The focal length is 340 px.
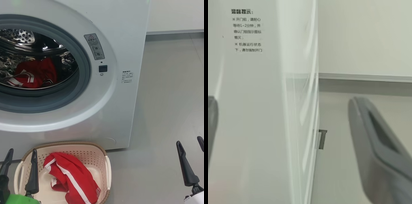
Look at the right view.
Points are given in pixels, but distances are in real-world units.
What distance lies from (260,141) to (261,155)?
0.075 feet

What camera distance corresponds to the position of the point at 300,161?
537 mm

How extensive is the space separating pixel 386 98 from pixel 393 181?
106.2cm

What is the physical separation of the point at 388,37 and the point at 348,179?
0.443m

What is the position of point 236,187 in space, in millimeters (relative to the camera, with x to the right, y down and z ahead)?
(-103, 118, 451)

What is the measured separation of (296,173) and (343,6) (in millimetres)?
634

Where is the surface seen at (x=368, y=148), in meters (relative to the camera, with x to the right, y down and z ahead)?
(0.017, 0.013, 0.099)

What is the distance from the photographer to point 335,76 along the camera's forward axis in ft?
3.543

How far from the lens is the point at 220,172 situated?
0.438 metres

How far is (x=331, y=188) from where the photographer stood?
0.773 meters

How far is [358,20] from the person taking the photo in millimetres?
982

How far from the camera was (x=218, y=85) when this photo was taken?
0.377 m

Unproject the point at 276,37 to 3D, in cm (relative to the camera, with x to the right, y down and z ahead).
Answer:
(-3.5, -6.7, 33.9)

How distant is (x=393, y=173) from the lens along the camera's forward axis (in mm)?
89

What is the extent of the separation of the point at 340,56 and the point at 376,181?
3.155 feet

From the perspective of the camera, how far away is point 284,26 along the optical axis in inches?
13.51

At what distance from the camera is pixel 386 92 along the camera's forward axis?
3.778ft

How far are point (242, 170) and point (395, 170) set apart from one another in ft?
1.211
